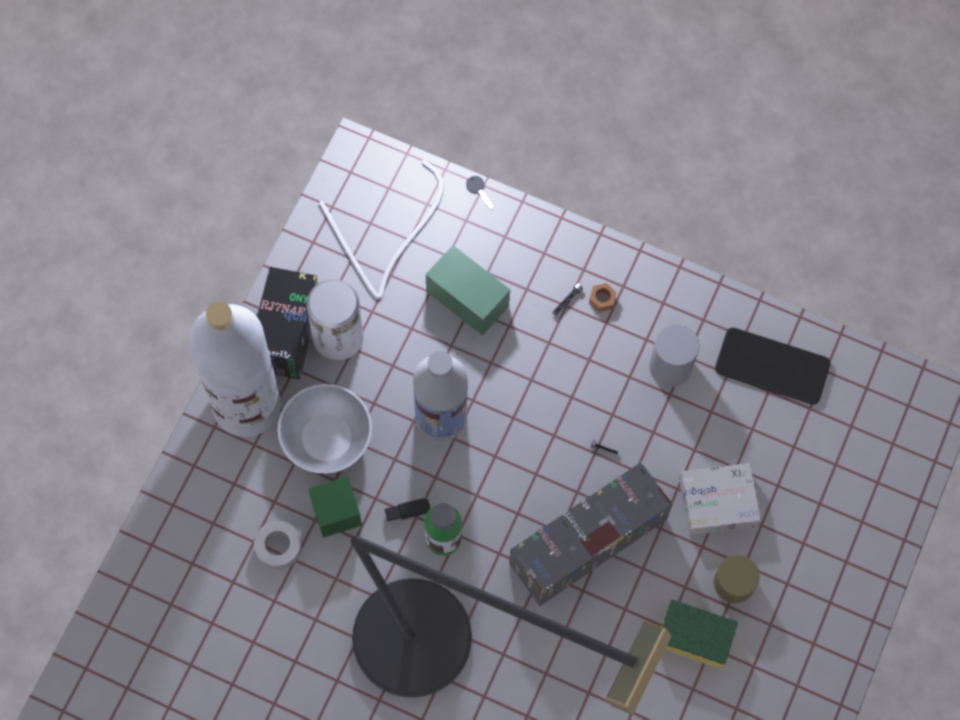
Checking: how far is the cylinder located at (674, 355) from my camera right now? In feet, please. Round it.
Close to 8ft.

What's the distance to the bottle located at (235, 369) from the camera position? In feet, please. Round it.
About 7ft.

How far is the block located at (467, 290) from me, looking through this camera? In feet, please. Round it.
Close to 8ft.

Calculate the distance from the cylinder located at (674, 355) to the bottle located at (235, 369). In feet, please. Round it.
They're about 2ft apart.

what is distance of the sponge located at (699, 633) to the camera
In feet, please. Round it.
8ft, roughly.

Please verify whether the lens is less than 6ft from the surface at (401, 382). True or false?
False.

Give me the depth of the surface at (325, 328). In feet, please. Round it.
Roughly 8ft.

